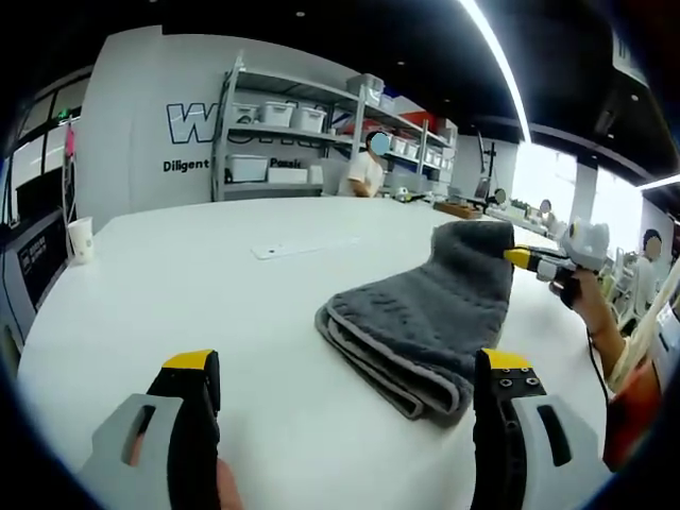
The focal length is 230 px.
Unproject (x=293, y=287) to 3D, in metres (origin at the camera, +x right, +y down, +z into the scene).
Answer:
(-0.069, 0.045, 0.302)

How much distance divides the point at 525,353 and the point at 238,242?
529 mm

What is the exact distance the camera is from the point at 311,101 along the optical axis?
8.223 feet

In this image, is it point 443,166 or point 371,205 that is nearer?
point 371,205

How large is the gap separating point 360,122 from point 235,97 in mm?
1520

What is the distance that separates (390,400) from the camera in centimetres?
15.2

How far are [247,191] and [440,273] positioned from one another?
2496 millimetres

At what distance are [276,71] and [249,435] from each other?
3176 mm

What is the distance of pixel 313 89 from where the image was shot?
2.011 metres

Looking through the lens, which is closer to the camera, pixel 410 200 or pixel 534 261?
pixel 534 261

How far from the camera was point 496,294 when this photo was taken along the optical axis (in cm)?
27.3

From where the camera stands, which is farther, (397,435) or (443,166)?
(443,166)

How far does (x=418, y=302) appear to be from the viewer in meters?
0.268

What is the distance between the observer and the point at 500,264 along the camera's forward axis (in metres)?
0.293

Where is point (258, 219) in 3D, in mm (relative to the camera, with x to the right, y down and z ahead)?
(-246, -101, 611)

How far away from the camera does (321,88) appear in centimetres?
196.5

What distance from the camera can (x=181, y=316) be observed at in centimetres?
20.2

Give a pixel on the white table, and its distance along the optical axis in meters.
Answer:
[159, 287], 0.239 meters
